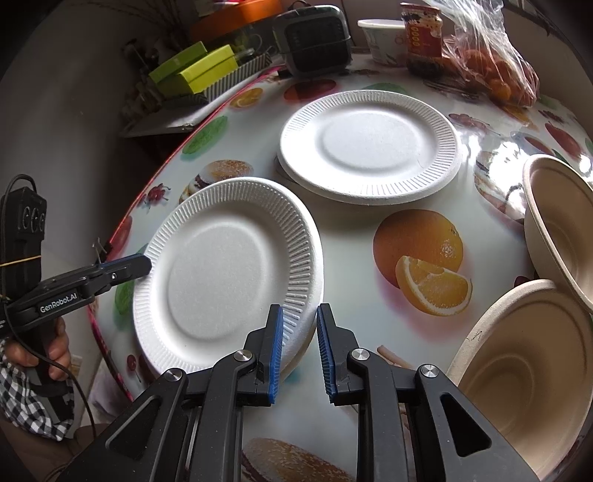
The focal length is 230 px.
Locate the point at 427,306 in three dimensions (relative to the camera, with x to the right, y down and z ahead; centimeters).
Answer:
(8.0, 3.3, 12.1)

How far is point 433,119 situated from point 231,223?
22.1 centimetres

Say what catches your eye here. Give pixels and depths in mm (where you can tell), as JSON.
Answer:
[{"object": "white foam plate", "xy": [222, 267], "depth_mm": 168}, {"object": "paper cup", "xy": [385, 37]}]

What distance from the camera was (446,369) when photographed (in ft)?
0.328

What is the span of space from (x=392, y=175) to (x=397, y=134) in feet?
0.191

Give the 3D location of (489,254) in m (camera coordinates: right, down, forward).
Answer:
(0.137, 0.002, 0.118)

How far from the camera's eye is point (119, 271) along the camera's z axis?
147mm

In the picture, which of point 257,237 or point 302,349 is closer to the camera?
point 302,349

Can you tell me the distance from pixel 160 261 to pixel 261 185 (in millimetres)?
115

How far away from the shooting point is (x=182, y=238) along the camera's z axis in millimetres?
192

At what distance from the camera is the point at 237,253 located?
16.9 cm

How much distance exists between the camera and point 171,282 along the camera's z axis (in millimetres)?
176

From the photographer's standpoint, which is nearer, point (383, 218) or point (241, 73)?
point (383, 218)

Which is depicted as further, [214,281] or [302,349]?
[214,281]

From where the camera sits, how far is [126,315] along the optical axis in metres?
0.194

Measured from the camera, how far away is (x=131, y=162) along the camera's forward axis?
82.1 centimetres

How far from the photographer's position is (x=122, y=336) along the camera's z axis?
0.600 ft

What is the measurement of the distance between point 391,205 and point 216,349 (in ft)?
0.535
